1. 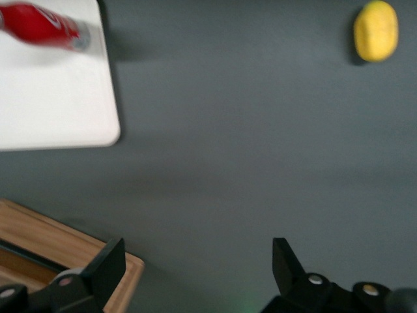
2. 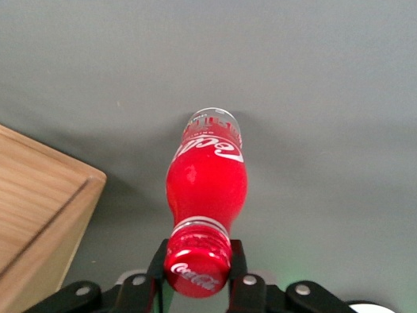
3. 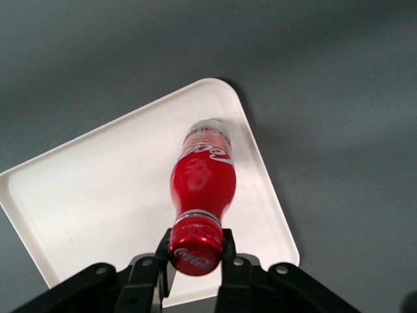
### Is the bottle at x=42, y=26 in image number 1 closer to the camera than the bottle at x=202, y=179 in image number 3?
No

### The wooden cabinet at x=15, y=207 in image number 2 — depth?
247 mm

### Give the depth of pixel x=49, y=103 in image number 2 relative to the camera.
326 mm

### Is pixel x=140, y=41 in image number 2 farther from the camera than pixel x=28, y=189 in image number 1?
No

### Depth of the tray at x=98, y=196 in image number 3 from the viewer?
339 mm

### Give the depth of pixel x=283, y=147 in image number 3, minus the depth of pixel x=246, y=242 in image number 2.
-106 mm

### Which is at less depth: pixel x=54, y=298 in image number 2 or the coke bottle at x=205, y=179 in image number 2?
Pixel x=54, y=298 in image number 2

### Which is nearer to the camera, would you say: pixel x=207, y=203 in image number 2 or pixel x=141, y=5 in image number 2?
Pixel x=207, y=203 in image number 2

